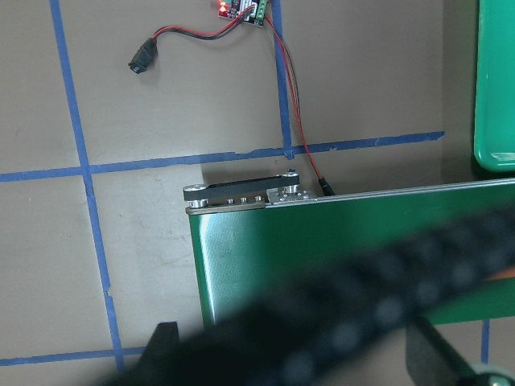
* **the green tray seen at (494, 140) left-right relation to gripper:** right
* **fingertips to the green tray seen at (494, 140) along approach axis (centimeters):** 29
